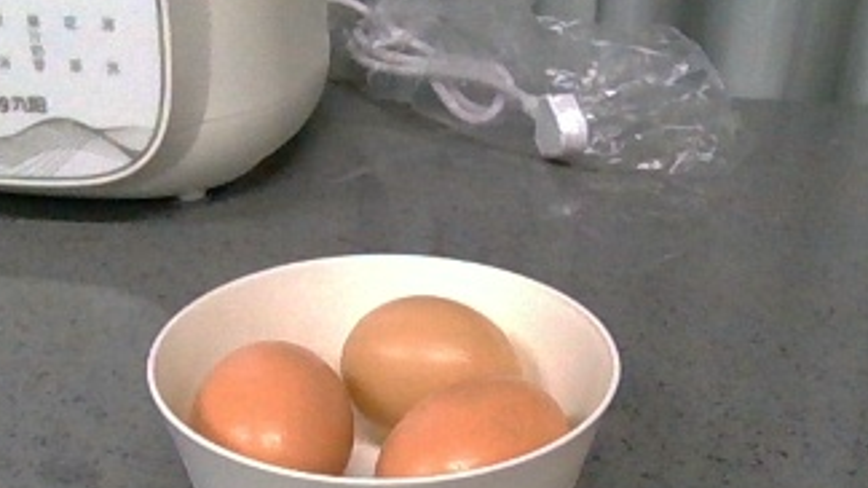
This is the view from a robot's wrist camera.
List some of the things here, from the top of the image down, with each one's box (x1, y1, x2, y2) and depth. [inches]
- brown egg: [340, 295, 522, 429]; 11.3 in
- brown egg: [188, 341, 354, 475]; 10.4 in
- brown egg: [375, 375, 571, 477]; 9.9 in

